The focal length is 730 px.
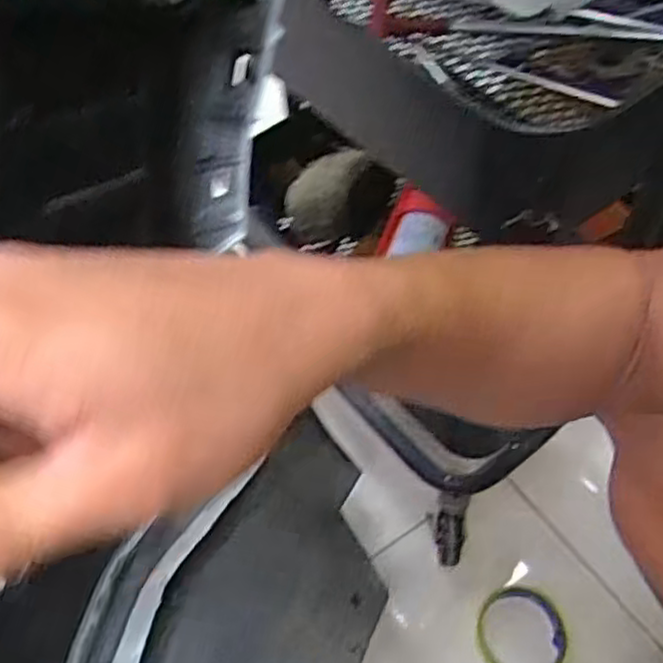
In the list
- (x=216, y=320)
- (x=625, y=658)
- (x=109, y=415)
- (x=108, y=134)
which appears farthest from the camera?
(x=625, y=658)

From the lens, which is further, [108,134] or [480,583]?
[480,583]

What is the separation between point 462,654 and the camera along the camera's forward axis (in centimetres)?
69.3

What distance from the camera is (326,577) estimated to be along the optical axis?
26.13 inches

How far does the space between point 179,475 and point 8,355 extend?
0.167 ft

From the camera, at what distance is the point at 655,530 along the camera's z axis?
42.8cm

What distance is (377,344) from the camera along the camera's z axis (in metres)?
0.226

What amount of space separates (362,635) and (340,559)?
2.75 inches

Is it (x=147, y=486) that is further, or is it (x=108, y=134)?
(x=108, y=134)

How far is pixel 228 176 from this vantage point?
47.9 centimetres

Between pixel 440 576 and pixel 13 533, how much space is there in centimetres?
61.5

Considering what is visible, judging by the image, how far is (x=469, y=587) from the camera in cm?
71.7

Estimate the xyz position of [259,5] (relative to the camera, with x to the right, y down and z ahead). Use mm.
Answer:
(-39, -175, 403)

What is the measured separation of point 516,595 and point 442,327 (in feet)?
1.773

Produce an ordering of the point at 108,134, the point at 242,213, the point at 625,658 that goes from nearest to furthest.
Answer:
the point at 108,134 < the point at 242,213 < the point at 625,658

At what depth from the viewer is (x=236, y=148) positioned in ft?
1.549

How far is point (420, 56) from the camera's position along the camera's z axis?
515 millimetres

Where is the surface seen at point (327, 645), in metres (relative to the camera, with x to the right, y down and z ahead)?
(-0.004, 0.284, 0.647)

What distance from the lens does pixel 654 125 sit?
41.8 cm

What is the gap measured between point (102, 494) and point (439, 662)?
1.985ft

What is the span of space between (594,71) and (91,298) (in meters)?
0.439

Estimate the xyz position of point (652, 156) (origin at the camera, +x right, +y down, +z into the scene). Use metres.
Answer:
(0.189, -0.103, 0.444)
